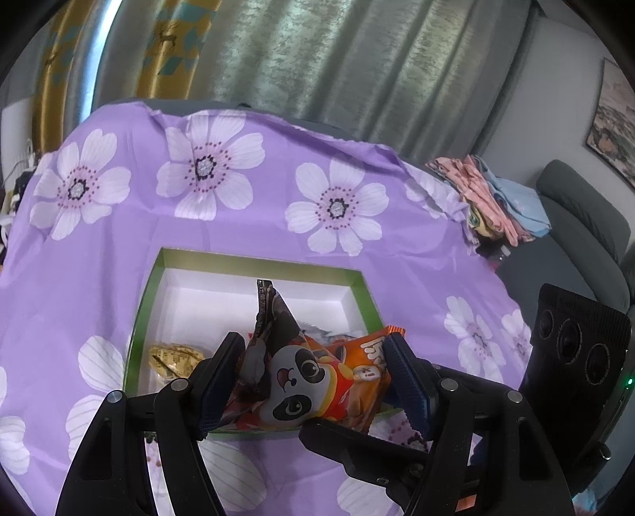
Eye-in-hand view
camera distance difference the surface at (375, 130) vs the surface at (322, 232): 42.3 centimetres.
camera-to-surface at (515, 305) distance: 58.3 centimetres.
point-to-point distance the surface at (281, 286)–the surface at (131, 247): 25.3 centimetres.
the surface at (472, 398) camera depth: 6.1 centimetres.
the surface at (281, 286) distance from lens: 33.6 centimetres.
